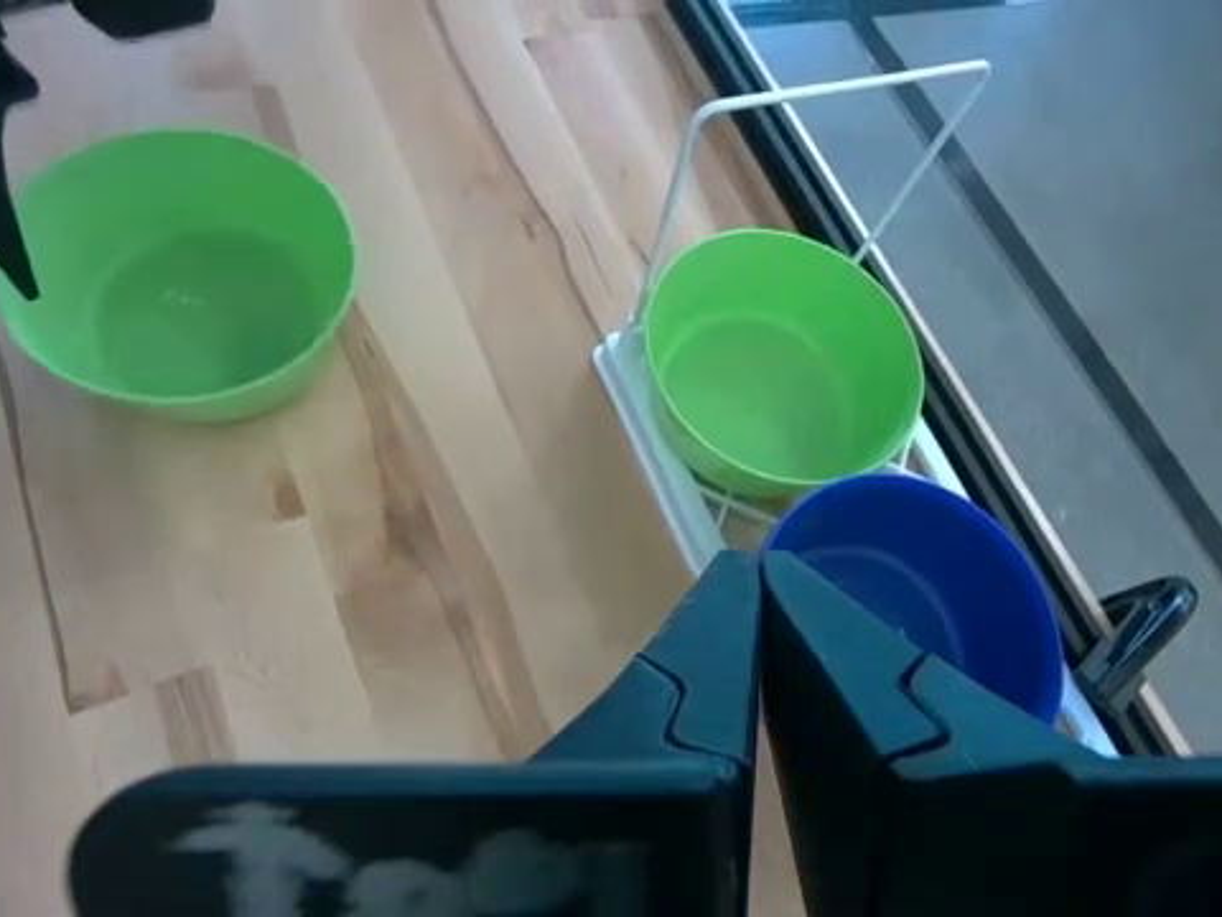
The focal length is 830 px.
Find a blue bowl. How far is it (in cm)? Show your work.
Pixel: (894, 536)
Endpoints: (817, 491), (1060, 650)
Apparent size = sqrt((1060 - 817)**2 + (650 - 491)**2) = 290 px
Physical size ~ 10.6 cm
Depth = focal length * physical size / apparent size = 830 * 10.6 / 290 = 30.3 cm
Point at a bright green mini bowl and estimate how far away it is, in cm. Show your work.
Pixel: (182, 225)
Endpoints: (131, 403), (223, 136)
Apparent size = sqrt((223 - 131)**2 + (403 - 136)**2) = 282 px
Physical size ~ 11.2 cm
Depth = focal length * physical size / apparent size = 830 * 11.2 / 282 = 33.0 cm
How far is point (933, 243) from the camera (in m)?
1.703
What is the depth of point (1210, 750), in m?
1.358
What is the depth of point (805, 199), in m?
0.433
